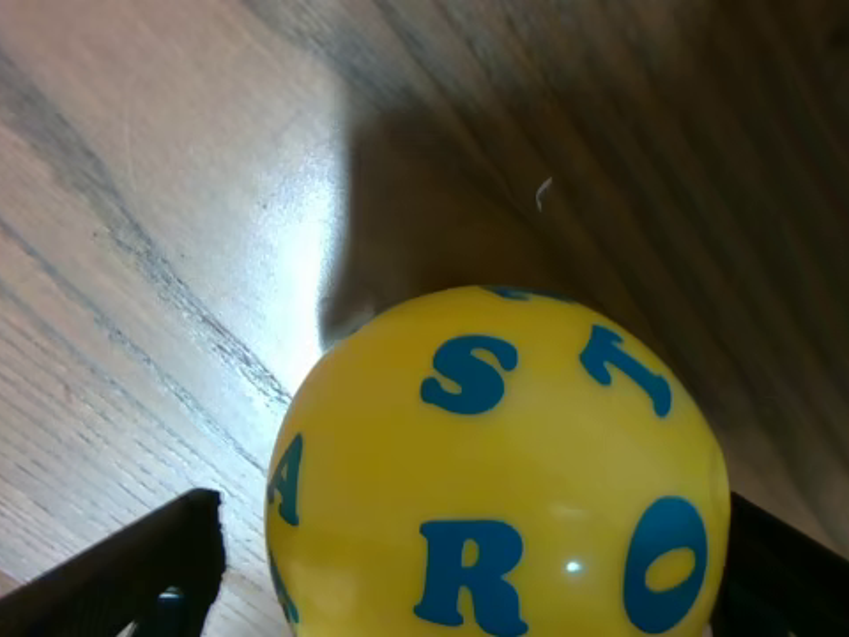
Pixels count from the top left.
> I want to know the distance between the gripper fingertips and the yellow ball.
about 0.041 metres
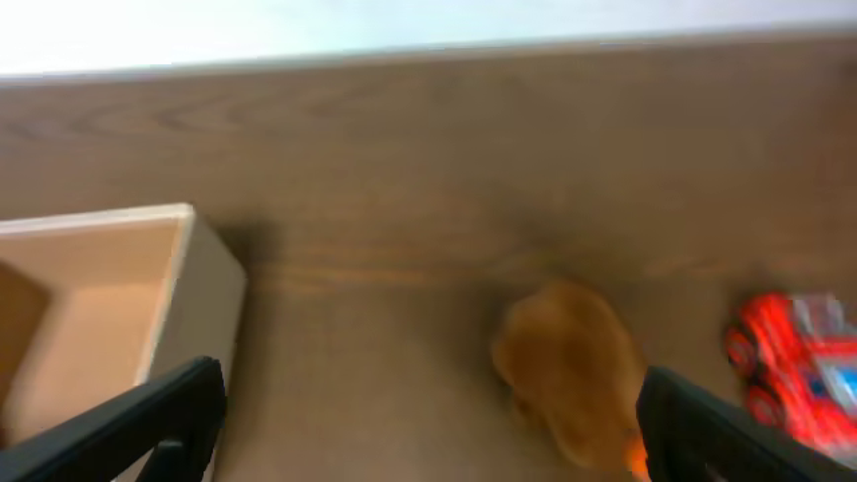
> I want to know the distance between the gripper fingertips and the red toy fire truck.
about 0.303 metres
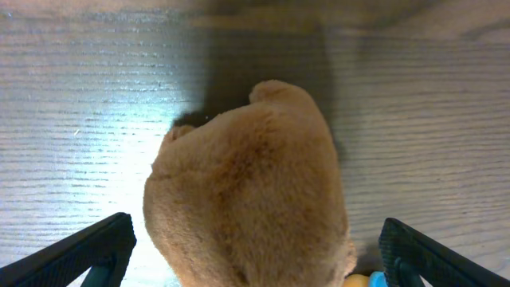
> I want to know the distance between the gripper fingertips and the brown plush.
about 0.015 metres
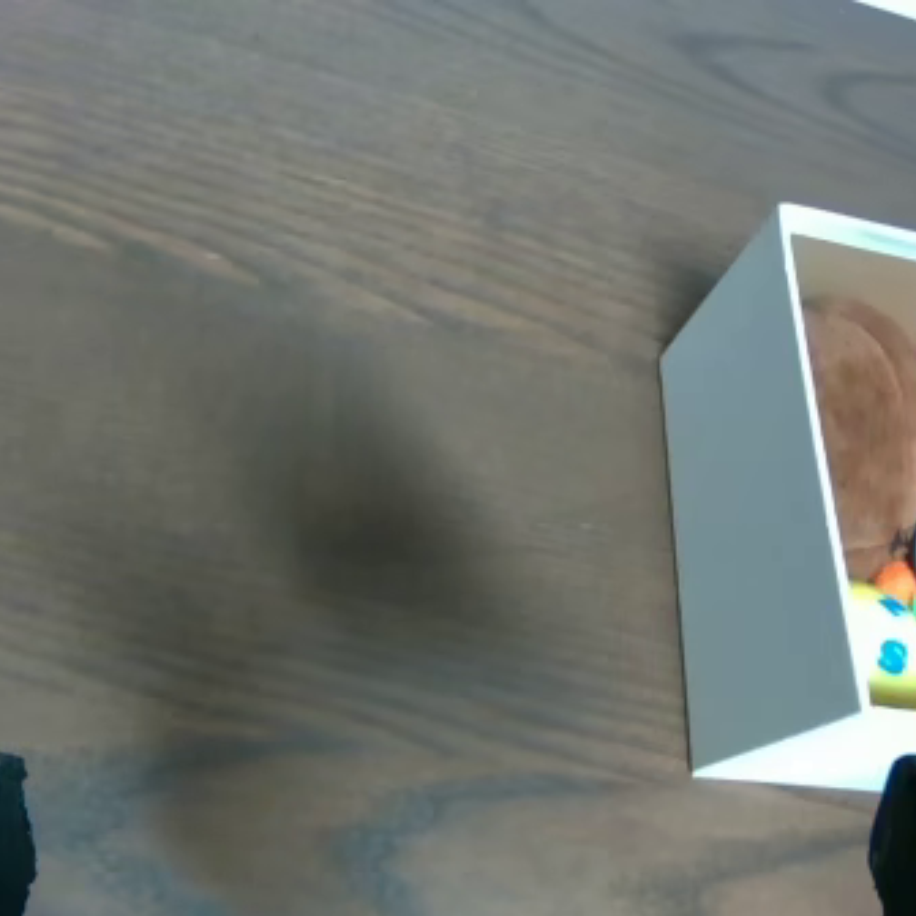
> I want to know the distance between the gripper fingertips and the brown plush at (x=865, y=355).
about 0.275 metres
